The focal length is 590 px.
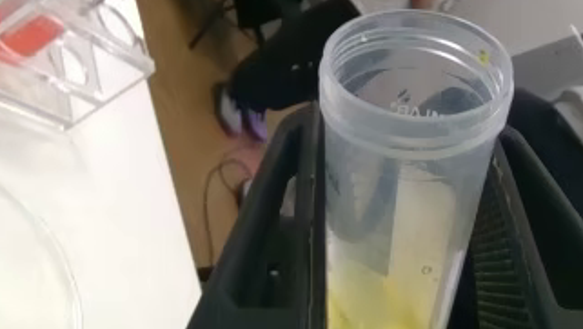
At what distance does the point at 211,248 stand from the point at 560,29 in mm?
2163

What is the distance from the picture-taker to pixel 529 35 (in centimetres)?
298.8

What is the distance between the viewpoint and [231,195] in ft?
7.109

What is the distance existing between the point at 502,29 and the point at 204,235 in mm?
2065

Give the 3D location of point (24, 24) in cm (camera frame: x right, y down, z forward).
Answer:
(-13.5, -7.2, 31.4)

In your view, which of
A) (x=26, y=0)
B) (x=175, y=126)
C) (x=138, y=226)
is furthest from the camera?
(x=175, y=126)

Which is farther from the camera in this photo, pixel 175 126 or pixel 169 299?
pixel 175 126

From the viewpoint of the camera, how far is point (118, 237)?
1.205 ft

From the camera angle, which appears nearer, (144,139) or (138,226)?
(138,226)

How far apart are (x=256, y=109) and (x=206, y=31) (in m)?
0.507

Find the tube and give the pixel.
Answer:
[398,242]

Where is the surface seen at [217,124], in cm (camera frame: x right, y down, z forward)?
(-28.6, -15.8, 236.1)

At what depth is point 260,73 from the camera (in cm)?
237.9

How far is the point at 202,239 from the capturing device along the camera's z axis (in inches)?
72.68

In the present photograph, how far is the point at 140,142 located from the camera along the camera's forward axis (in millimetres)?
440

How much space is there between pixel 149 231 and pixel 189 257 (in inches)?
1.47

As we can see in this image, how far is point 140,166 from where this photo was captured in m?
0.424

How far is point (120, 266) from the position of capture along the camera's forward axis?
35.6cm
